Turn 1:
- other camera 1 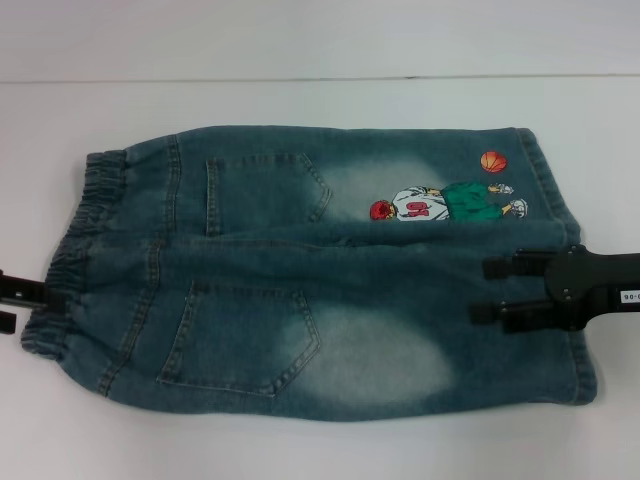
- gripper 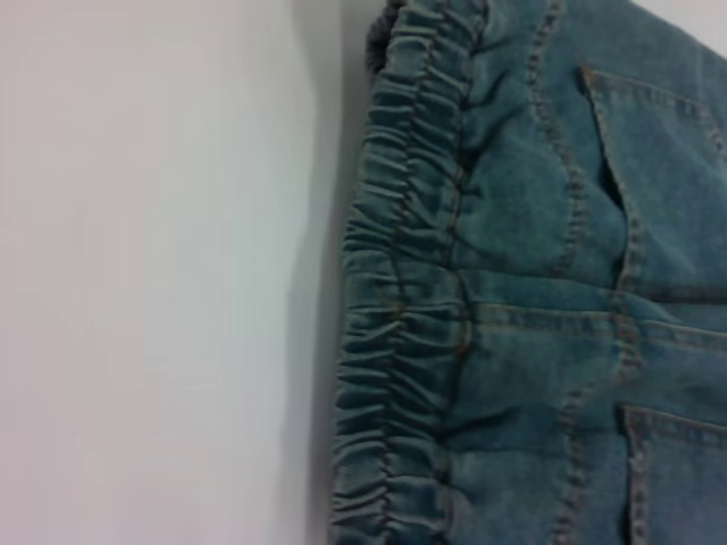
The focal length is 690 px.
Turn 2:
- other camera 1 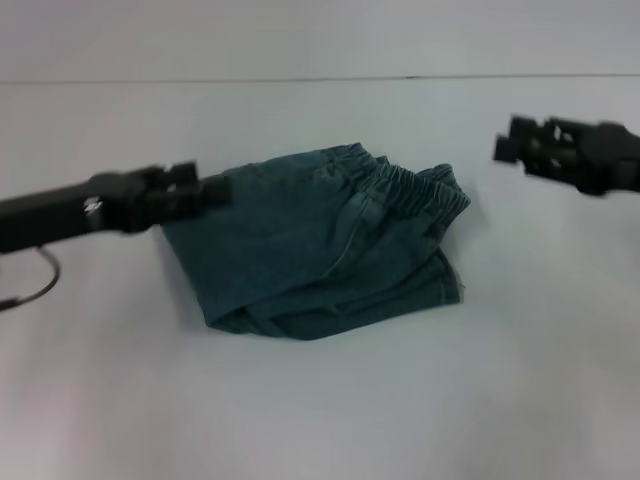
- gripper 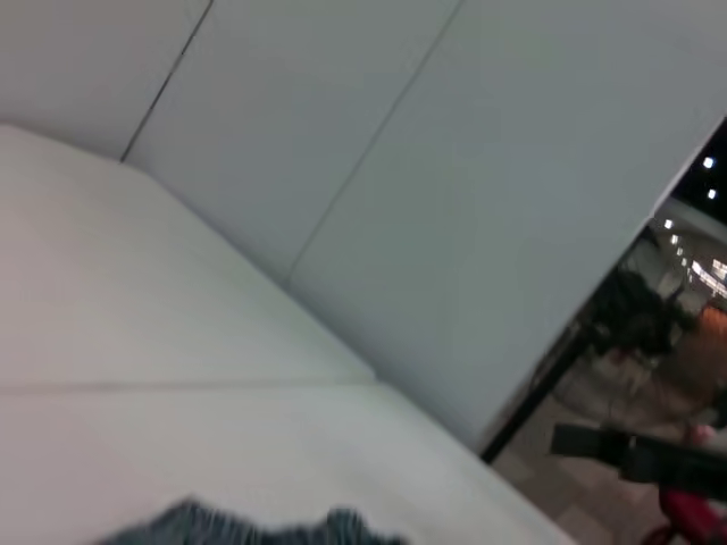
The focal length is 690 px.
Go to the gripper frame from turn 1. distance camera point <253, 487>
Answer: The distance between the lens and point <253, 487> is 21.5 cm.
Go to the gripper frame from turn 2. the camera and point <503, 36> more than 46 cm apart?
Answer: Yes
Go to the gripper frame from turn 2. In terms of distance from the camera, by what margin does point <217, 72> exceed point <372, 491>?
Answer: Taking point <372, 491> as the reference, point <217, 72> is farther away by 47.5 cm.
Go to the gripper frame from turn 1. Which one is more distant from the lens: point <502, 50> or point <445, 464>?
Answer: Between point <445, 464> and point <502, 50>, the one that lies farther from the camera is point <502, 50>.
